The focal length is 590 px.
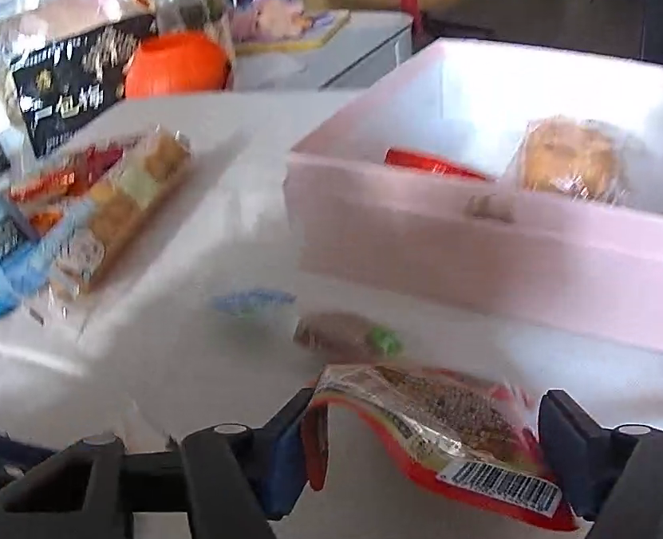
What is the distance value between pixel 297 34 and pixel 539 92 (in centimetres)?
80.3

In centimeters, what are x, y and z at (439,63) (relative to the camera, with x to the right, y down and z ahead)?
(7.5, -15.0, 40.8)

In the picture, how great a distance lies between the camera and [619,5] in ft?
8.507

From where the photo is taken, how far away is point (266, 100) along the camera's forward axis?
53.1 cm

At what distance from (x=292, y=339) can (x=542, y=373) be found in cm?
11.5

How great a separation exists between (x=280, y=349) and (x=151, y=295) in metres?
0.094

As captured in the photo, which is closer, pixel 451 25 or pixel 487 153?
pixel 487 153

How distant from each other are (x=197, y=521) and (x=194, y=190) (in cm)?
36.5

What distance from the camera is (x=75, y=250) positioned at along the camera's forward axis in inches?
12.48

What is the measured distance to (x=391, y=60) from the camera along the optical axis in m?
1.106

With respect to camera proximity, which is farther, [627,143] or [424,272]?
[627,143]

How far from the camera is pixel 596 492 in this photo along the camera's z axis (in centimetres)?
8.6

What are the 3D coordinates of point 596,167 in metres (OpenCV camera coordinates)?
(0.147, -0.058, 0.307)

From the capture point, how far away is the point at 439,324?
0.889 ft

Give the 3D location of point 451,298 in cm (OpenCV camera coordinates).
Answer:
(5.7, 1.4, 28.0)

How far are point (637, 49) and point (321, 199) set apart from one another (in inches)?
90.18

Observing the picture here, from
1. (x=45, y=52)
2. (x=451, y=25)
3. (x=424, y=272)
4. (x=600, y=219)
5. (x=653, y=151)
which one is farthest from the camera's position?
(x=451, y=25)

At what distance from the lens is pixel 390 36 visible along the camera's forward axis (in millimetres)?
1080

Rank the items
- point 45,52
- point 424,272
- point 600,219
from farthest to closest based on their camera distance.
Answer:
point 45,52 > point 424,272 > point 600,219

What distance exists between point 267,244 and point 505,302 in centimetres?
14.5

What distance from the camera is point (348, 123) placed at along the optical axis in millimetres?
331

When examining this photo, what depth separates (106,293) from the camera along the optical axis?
1.084ft

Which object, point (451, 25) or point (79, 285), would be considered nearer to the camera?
point (79, 285)
